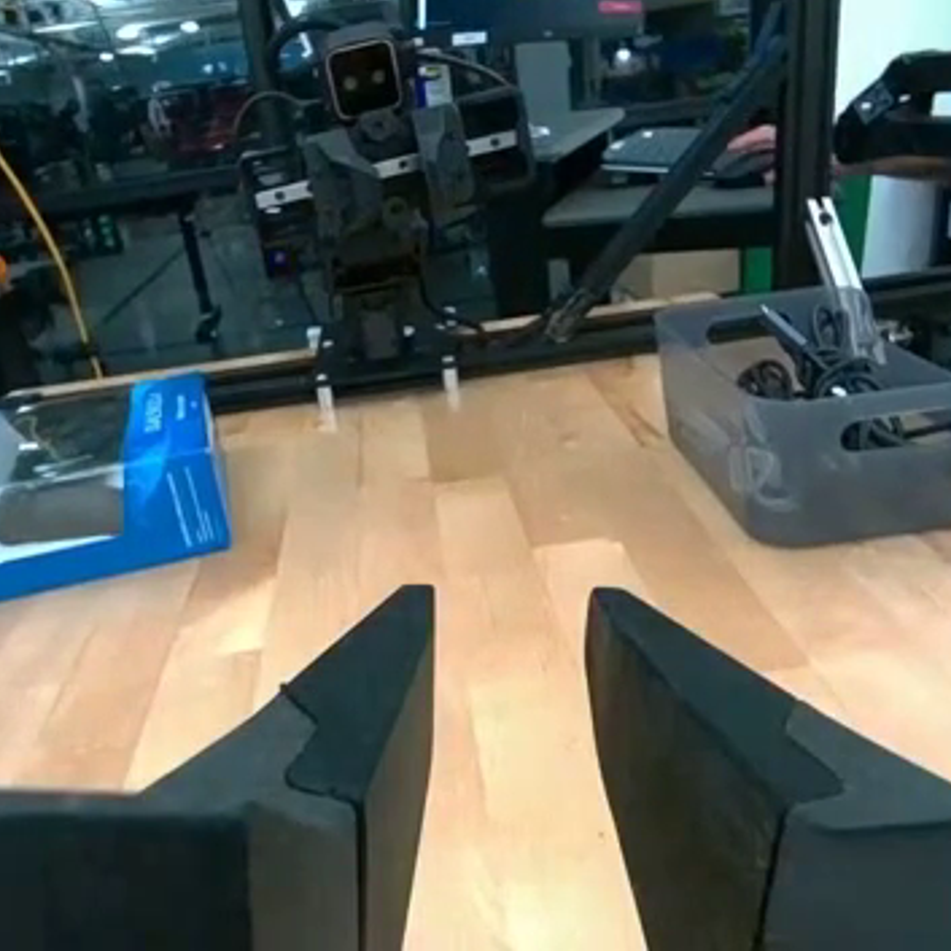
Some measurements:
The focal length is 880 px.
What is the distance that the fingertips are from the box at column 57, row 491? 0.439 m
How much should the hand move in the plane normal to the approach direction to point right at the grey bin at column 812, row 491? 0.176 m right / 0.099 m down
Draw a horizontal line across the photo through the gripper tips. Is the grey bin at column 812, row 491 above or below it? above
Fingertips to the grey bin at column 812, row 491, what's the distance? 0.366 m
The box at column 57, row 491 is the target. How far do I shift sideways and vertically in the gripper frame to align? 0.222 m left / 0.121 m down
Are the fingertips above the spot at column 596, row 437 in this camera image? no
